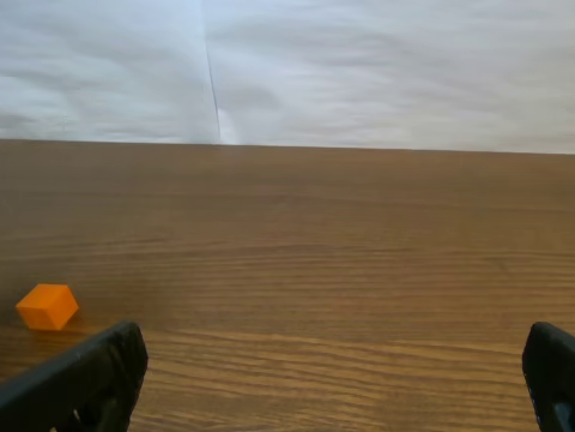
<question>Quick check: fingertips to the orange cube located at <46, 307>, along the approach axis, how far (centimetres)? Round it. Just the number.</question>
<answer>16</answer>
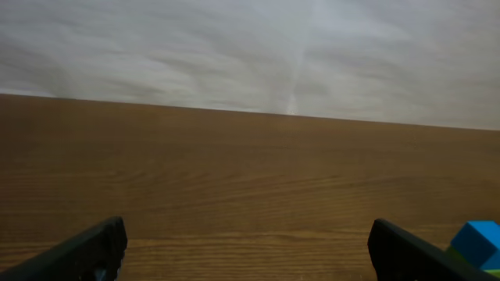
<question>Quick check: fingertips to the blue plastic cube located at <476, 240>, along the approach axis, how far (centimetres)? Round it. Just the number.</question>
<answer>9</answer>
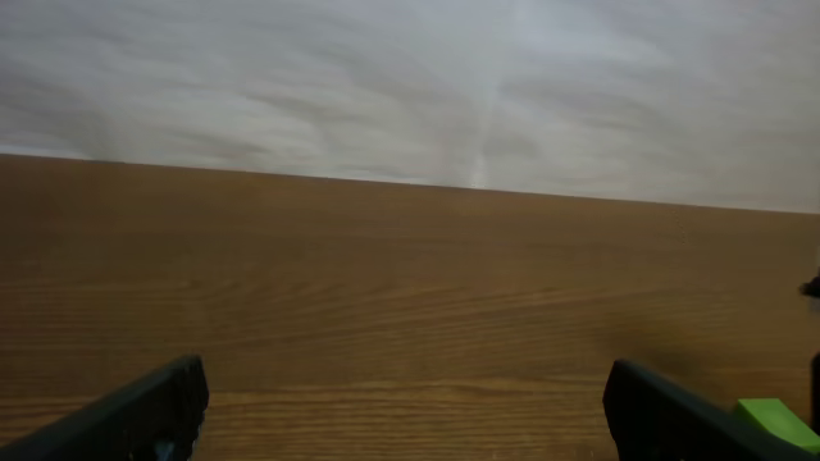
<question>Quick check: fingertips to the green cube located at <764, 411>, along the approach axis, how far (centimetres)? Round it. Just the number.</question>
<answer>18</answer>
